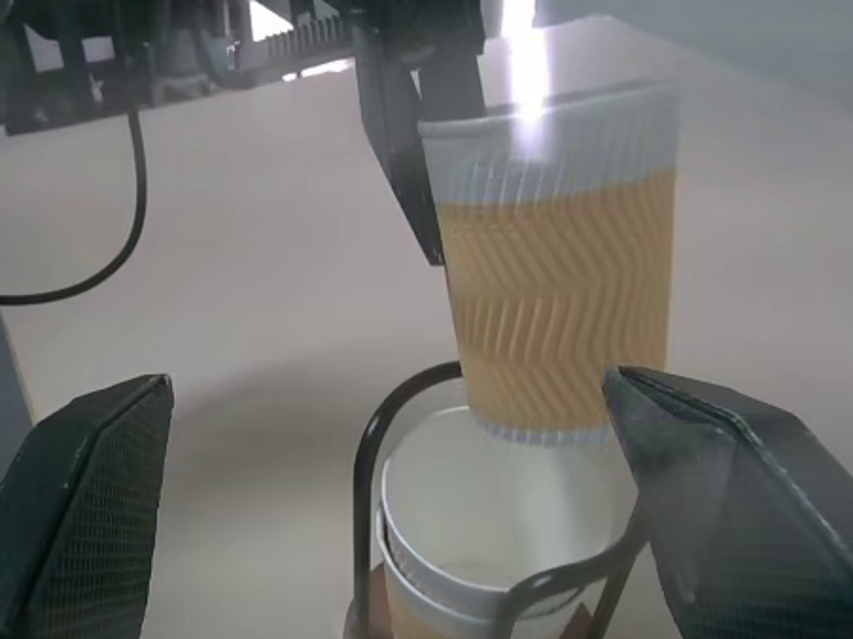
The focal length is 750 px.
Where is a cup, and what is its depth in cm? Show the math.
Location: (555, 195)
Opposite edges: (448, 290), (672, 252)
Size in the image = sqrt((672 - 448)**2 + (290 - 252)**2) = 227 px
Real size ~ 5.7 cm
Depth = focal length * real size / size in the image = 750 * 5.7 / 227 = 18.8 cm
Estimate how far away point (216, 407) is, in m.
0.41
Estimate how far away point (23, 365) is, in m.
0.43
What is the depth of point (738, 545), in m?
0.07
